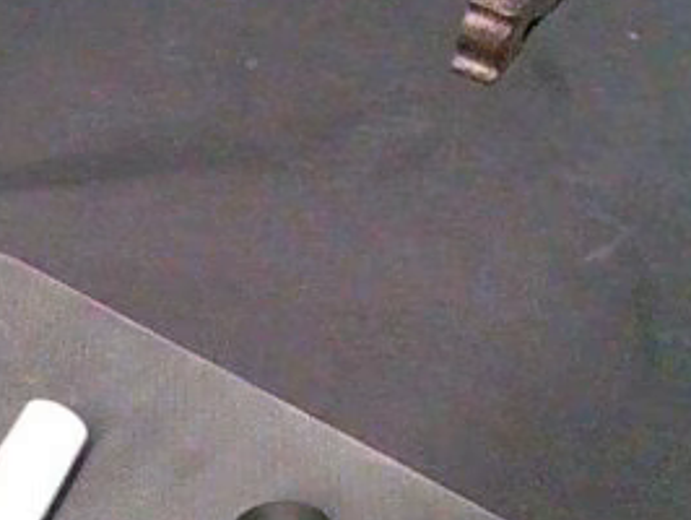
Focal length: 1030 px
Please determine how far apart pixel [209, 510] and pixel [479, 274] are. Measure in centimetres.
9.1

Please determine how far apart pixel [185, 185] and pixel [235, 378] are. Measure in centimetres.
6.3

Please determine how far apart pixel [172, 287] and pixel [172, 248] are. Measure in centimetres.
1.3

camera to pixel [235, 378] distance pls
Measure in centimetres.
22.6

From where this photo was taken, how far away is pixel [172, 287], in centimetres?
24.2

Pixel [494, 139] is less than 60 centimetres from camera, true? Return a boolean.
true

